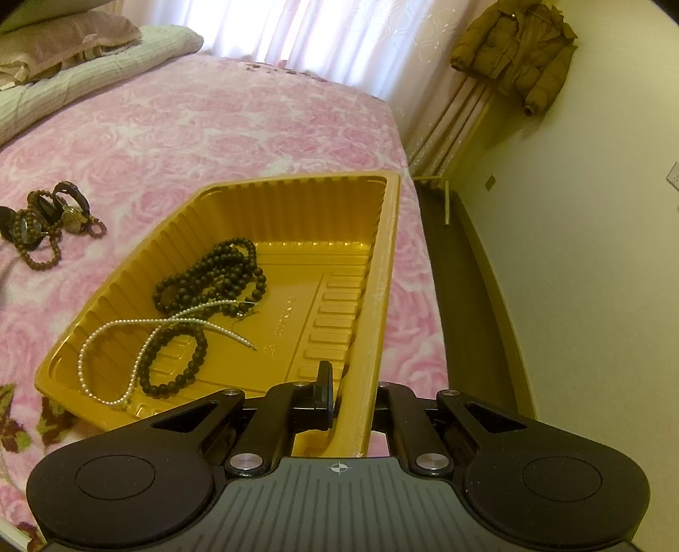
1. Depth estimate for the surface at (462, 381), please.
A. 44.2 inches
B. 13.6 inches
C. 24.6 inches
A
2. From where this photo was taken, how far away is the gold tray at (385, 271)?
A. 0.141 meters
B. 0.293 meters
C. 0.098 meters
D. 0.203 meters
A
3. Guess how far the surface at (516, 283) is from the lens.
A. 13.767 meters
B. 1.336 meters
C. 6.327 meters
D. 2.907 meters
B
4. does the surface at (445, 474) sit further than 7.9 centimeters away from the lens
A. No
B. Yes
A
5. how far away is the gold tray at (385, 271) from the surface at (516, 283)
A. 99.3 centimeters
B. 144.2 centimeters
B
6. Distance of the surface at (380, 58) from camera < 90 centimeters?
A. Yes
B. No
B
